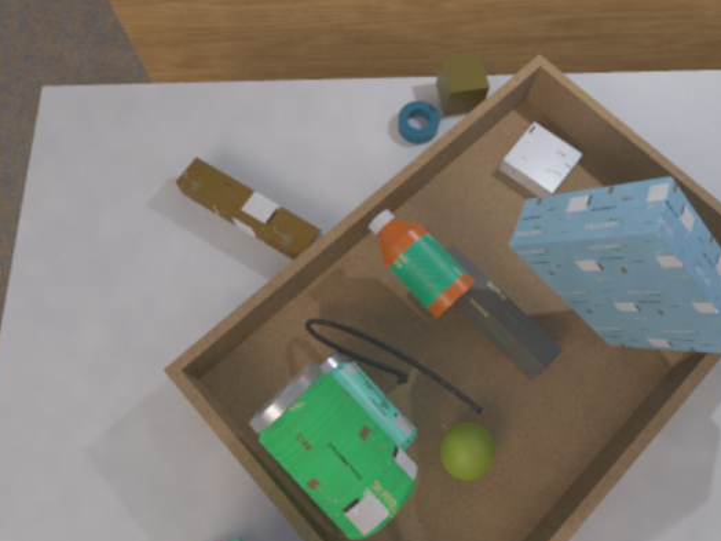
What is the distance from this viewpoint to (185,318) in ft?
2.348

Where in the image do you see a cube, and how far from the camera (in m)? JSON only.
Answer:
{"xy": [461, 84], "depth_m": 0.759}

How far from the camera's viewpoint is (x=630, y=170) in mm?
745

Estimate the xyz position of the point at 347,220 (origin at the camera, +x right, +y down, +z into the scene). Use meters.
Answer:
(-0.015, -0.057, 0.675)

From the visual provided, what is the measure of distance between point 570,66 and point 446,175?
72.9cm

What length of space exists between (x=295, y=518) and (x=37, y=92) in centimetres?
162.0

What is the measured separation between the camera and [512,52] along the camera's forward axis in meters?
1.255

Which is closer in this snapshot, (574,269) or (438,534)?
(574,269)

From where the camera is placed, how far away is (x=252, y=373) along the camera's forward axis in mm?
691

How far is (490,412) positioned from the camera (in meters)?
0.676

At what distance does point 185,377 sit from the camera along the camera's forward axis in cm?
61.9

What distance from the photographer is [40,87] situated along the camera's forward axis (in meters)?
1.723

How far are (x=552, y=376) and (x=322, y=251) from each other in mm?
309

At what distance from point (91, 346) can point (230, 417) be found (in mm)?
188

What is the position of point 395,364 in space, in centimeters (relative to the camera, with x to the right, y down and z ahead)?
(4.2, 11.0, 69.4)

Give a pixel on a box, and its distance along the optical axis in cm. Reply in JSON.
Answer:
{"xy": [246, 209], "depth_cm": 72.2}

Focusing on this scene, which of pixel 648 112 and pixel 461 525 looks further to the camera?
pixel 648 112

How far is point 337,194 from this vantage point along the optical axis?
2.520 feet

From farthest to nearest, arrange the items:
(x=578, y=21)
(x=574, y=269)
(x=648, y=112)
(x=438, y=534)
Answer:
(x=578, y=21) → (x=648, y=112) → (x=438, y=534) → (x=574, y=269)
